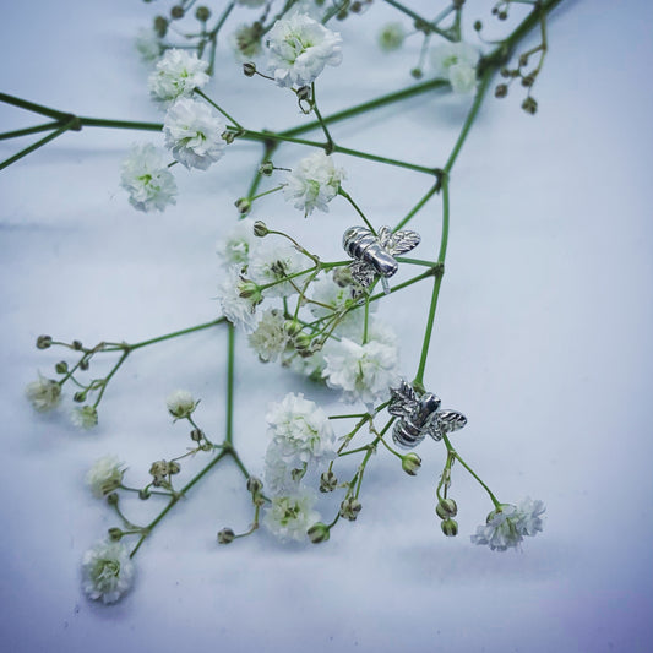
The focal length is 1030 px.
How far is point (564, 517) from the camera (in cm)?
14.8
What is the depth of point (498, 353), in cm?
16.0
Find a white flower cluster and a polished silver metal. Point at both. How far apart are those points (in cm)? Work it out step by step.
White flower cluster: at (293, 462), depth ≈ 12.7 cm
Polished silver metal: at (420, 417), depth ≈ 13.1 cm
Difference in the image plane ≈ 1.7 cm
Depth difference = 13.1 - 12.7 = 0.4 cm
Total distance = sqrt(difference in the image plane^2 + depth difference^2) = sqrt(1.7^2 + 0.4^2) = 1.7 cm
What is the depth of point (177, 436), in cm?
15.0
